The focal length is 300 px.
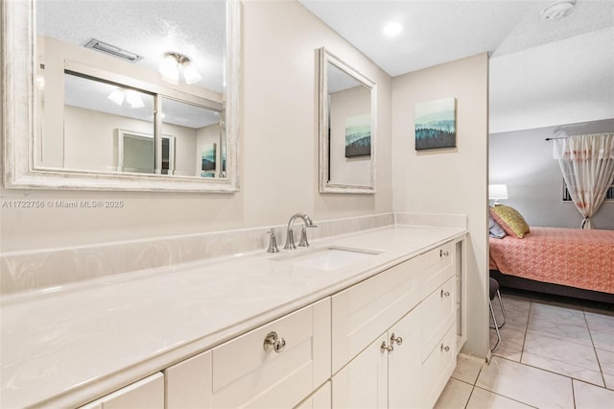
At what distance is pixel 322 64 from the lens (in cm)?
167

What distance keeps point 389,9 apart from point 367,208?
47.3 inches

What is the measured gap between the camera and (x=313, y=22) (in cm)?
164

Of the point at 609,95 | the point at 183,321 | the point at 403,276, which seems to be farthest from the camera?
the point at 609,95

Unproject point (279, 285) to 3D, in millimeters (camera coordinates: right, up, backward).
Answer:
(-74, -219, -806)

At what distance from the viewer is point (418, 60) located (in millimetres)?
2186

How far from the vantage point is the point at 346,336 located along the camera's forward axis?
87 centimetres

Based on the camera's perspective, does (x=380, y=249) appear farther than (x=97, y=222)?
Yes

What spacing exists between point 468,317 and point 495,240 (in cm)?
158

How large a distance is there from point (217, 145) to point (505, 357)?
2.36m

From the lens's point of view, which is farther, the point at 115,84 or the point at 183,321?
the point at 115,84

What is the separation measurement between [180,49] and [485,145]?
198cm

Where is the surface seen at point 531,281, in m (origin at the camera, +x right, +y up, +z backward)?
(2.42, -0.83, -3.21)

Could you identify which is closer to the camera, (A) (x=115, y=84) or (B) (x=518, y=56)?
(A) (x=115, y=84)

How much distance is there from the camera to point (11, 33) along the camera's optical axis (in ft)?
2.40

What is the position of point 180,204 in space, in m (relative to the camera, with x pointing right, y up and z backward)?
(-0.45, 0.00, -1.07)

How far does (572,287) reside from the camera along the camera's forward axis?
305 cm

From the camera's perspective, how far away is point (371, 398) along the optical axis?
994mm

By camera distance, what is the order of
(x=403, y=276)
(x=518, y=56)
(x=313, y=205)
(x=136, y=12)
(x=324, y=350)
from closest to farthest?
(x=324, y=350) < (x=136, y=12) < (x=403, y=276) < (x=313, y=205) < (x=518, y=56)

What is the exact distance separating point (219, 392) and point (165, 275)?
0.49 meters

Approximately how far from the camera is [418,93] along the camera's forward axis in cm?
235

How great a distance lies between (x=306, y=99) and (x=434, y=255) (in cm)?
105

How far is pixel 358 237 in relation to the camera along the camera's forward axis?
1.78m
